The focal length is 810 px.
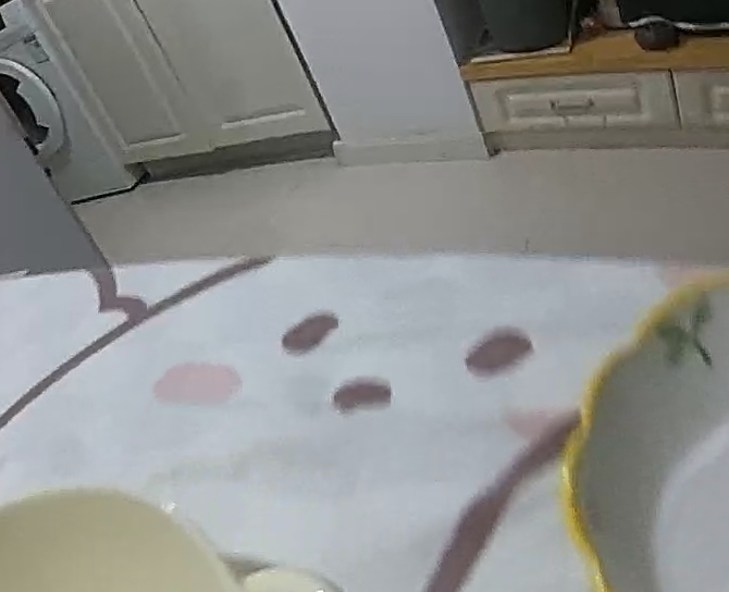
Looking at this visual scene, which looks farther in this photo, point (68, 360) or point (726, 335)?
point (68, 360)

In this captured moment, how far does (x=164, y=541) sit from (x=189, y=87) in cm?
241.3

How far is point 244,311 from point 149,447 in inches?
3.36

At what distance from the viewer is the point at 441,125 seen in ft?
6.922

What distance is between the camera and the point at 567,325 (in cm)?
29.2

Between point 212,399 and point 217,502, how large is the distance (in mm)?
61

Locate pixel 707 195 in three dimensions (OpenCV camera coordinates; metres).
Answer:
(0.731, -0.245, 1.633)

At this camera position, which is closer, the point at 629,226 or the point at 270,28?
the point at 629,226

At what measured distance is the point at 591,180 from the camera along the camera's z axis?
1828mm

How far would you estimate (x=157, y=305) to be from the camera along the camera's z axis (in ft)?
1.381

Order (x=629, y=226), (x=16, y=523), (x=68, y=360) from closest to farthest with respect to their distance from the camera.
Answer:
(x=16, y=523), (x=68, y=360), (x=629, y=226)

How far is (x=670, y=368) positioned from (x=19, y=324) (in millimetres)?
395

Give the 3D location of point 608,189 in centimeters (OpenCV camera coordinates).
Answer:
(54.6, -25.6, 177.0)

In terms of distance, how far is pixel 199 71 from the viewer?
237.9 centimetres

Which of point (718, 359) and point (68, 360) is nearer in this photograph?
point (718, 359)

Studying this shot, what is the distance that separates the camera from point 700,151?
1.777 m

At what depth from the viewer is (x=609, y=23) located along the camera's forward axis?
1.854m

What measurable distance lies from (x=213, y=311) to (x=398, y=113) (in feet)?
6.026

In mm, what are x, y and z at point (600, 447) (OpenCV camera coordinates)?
(60, 37, 198)

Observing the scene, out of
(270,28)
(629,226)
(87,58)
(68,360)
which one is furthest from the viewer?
(87,58)

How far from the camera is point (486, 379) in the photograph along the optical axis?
0.932 ft

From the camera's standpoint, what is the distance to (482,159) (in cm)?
206.5

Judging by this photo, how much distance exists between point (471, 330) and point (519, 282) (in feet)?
0.104
